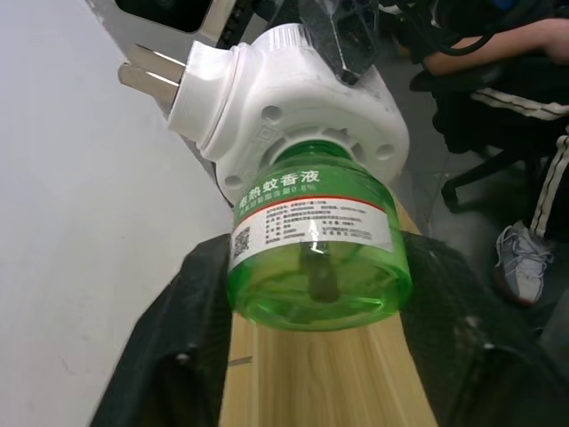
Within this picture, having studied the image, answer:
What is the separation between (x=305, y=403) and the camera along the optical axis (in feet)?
1.22

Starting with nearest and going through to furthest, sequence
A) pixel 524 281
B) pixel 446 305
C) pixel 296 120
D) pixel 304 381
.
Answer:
1. pixel 446 305
2. pixel 296 120
3. pixel 304 381
4. pixel 524 281

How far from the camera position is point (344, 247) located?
6.6 centimetres

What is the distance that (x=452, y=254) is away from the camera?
0.242 feet

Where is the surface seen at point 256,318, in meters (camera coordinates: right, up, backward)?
(-0.007, -0.026, -0.084)

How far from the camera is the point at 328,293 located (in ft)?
0.24

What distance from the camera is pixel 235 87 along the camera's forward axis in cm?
9.2

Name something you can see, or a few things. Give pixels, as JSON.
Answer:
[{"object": "bottle", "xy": [312, 258]}]

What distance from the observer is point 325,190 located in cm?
7.2

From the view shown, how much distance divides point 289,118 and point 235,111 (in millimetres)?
15

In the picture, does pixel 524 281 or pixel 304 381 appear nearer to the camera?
pixel 304 381

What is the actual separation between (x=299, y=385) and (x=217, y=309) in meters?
0.37

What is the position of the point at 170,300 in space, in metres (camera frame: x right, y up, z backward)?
(-0.022, -0.017, -0.066)

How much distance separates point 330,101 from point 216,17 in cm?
8.5

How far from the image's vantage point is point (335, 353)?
40.0cm

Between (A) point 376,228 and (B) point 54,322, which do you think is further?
(B) point 54,322

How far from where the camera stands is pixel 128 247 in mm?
430
